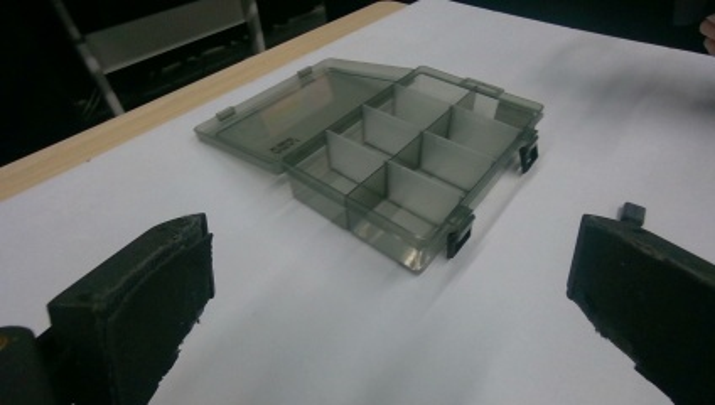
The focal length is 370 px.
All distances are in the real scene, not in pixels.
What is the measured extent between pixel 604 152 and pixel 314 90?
1.000ft

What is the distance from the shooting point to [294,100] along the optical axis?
16.08 inches

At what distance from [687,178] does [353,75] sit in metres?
0.343

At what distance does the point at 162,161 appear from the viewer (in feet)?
1.133

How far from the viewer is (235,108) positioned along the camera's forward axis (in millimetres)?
393

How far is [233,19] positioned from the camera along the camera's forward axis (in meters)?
1.765

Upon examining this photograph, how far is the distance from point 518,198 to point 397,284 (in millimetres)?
133

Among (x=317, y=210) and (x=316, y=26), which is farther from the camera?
(x=316, y=26)

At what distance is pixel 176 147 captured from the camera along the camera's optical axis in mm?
359

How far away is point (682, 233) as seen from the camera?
27.4 centimetres

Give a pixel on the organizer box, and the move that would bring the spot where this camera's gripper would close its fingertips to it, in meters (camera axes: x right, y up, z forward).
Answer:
(397,159), offset (0.021, 0.041, 0.170)

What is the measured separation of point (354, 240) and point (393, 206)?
44 millimetres

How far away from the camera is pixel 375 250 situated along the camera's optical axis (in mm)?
270

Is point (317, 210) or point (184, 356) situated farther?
point (317, 210)

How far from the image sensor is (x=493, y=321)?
231 mm

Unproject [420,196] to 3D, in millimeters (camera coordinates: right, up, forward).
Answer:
(47, 5, 273)

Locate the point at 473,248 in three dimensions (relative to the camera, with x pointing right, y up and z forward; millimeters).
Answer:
(85, -34, 269)

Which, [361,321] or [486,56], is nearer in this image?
[361,321]
